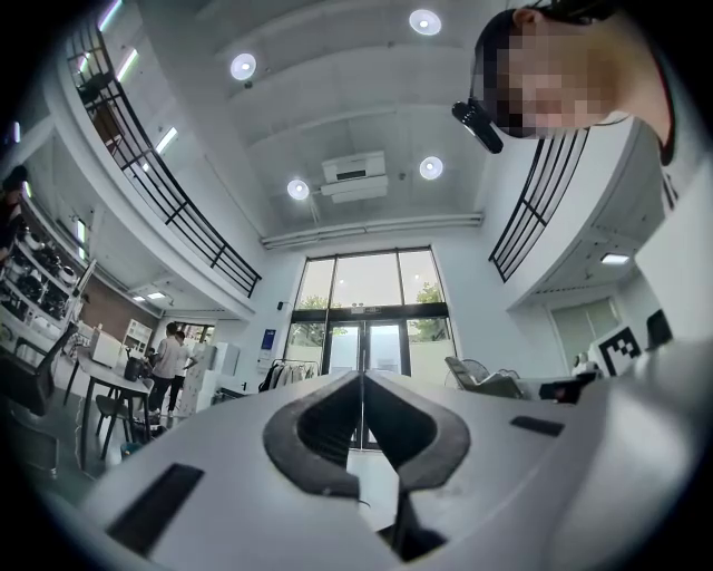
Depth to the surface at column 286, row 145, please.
350.9 centimeters

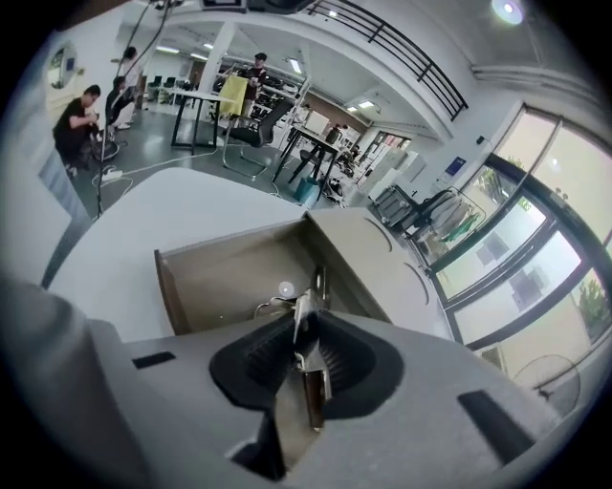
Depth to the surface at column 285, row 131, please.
308.5 centimeters

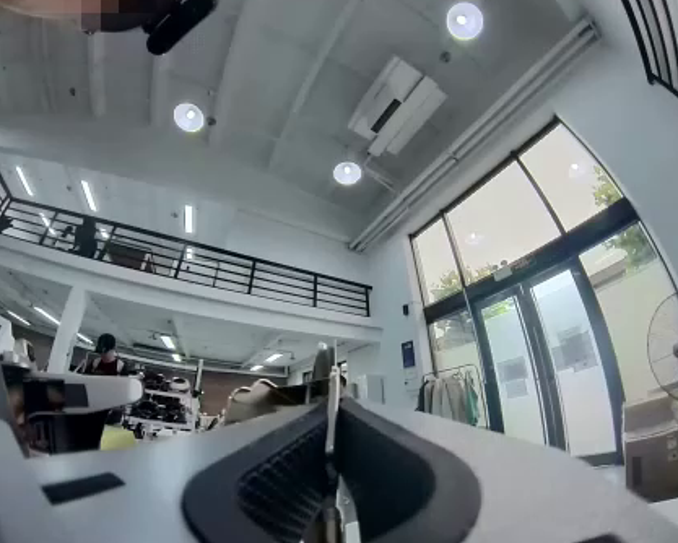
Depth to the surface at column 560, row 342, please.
238.4 centimeters

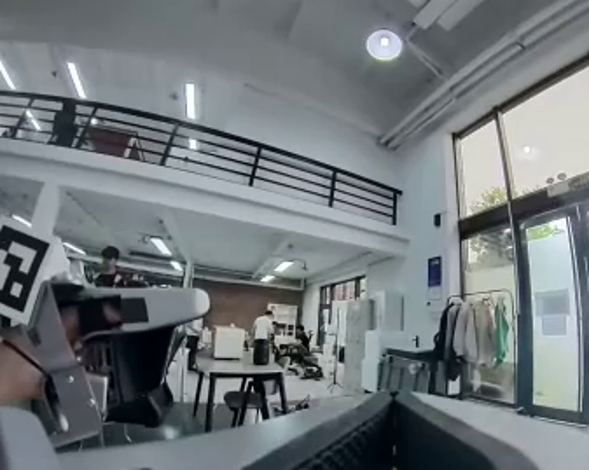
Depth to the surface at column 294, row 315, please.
721.1 centimeters

